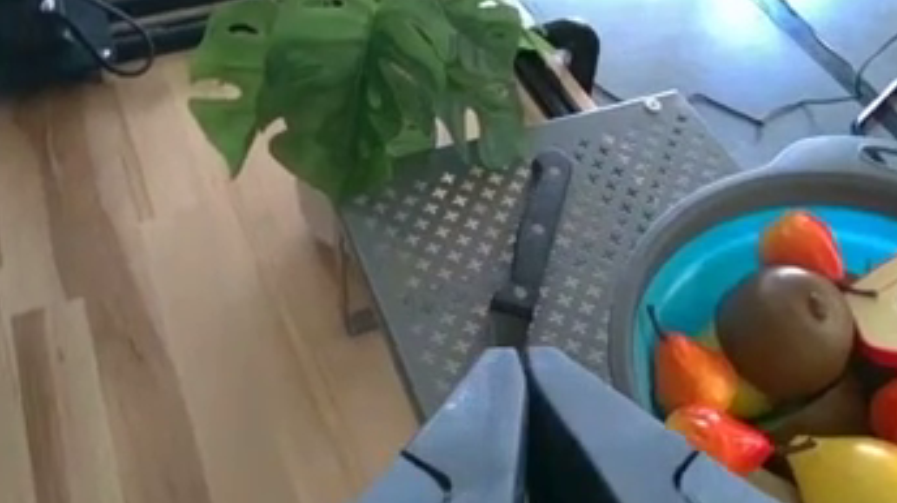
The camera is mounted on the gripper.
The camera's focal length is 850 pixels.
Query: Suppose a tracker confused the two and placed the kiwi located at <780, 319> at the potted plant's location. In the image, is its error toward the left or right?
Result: Left.
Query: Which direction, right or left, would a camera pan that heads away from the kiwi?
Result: Left.
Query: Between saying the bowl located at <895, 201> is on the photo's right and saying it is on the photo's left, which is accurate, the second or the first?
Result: The first.
